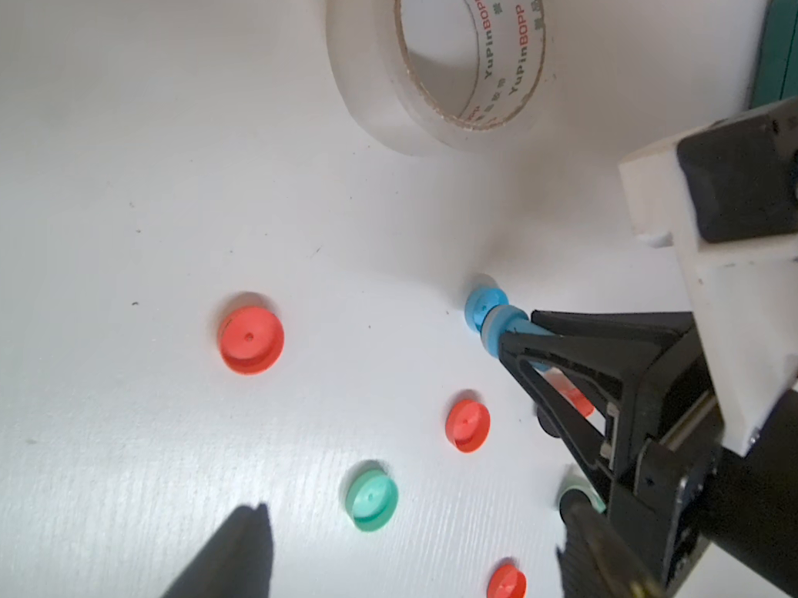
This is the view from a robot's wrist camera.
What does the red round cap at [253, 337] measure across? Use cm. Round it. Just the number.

3

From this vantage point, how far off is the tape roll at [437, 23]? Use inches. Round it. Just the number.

10

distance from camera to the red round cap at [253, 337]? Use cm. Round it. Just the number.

22

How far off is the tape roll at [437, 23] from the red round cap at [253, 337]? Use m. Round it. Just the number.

0.16

